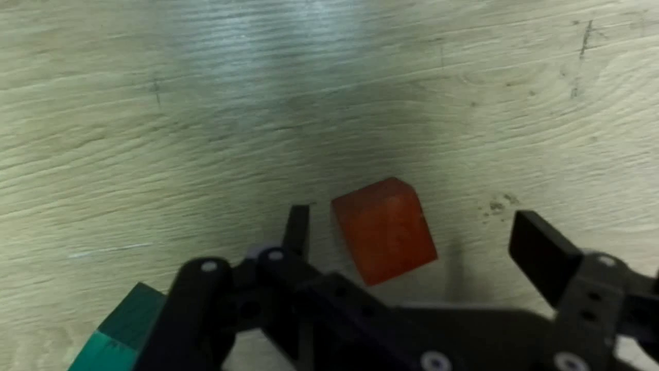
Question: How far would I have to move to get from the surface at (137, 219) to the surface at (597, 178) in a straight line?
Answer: 27.3 cm

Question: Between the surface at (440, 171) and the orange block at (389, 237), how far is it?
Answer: 6.2 cm

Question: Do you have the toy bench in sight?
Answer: no

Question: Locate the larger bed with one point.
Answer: not in view

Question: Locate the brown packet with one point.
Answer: not in this picture

